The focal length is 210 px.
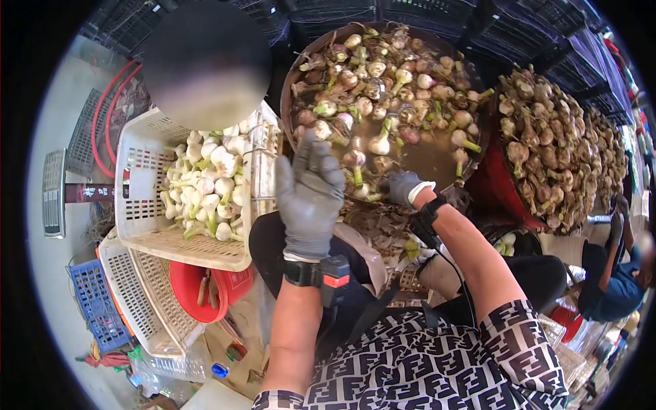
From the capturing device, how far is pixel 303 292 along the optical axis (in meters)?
0.264

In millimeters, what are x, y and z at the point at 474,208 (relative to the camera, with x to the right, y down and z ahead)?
(599, 11, 861)

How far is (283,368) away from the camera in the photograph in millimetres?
212

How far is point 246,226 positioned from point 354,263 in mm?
219

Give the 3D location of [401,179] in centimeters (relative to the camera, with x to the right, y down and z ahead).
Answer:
(11.7, -5.8, 43.9)

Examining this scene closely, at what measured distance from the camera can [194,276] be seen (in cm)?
57.2

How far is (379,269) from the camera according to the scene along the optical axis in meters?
0.538

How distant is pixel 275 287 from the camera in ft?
0.934

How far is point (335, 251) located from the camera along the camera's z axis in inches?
14.13

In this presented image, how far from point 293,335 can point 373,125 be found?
525 millimetres

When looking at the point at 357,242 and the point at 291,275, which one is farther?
the point at 357,242

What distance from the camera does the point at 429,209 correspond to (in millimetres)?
343

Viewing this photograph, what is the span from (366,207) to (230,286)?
486 millimetres

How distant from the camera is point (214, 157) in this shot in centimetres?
41.8

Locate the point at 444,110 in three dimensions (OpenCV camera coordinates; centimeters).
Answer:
(27.8, -27.6, 51.1)

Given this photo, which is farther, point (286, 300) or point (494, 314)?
point (286, 300)

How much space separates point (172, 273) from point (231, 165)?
464 millimetres

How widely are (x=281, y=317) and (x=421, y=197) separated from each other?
12.14 inches

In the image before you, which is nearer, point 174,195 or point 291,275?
point 291,275

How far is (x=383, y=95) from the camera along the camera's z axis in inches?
19.33

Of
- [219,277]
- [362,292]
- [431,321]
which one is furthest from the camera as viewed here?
[219,277]

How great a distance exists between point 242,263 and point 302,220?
168 mm

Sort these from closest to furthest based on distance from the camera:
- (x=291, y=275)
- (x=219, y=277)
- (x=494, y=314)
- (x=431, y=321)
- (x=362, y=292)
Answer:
(x=494, y=314) → (x=291, y=275) → (x=431, y=321) → (x=362, y=292) → (x=219, y=277)
